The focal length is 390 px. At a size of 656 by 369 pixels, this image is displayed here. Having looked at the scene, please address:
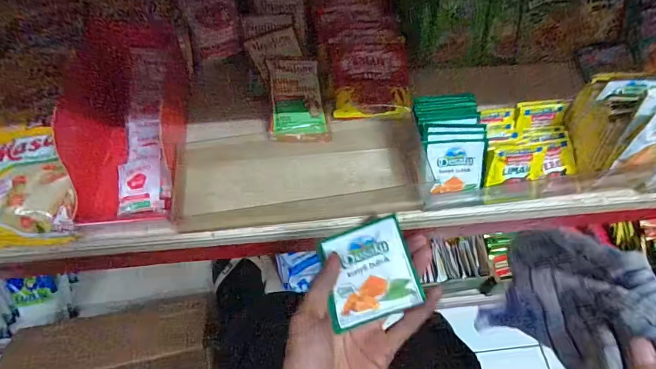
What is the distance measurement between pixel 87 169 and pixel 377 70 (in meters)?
0.41

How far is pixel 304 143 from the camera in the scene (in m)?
0.55

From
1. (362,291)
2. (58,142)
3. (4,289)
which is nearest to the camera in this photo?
(362,291)

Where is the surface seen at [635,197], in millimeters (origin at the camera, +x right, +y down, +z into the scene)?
(416, 17, 526)

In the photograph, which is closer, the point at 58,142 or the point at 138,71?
the point at 58,142

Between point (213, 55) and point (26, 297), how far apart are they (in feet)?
2.00

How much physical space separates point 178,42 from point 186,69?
40 mm

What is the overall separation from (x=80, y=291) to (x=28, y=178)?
18.23 inches

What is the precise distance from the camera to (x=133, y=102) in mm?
529

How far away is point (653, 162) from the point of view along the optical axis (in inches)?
18.71

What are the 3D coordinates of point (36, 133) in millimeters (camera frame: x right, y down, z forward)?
(-367, -64, 489)

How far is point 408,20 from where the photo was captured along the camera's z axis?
0.61 m

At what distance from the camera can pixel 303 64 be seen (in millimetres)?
580

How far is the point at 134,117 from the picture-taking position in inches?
20.55

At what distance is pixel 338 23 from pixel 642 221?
855 millimetres

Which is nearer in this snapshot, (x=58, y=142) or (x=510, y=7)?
(x=58, y=142)

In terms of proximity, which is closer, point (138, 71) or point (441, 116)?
point (441, 116)

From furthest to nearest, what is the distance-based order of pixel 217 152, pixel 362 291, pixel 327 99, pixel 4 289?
pixel 4 289
pixel 327 99
pixel 217 152
pixel 362 291

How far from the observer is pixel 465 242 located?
2.753 feet

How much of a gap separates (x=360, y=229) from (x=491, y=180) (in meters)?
0.22

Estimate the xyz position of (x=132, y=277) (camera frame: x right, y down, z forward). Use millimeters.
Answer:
(-428, 204, 851)

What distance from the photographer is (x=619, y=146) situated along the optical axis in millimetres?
454

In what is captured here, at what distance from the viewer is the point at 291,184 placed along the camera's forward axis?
519mm
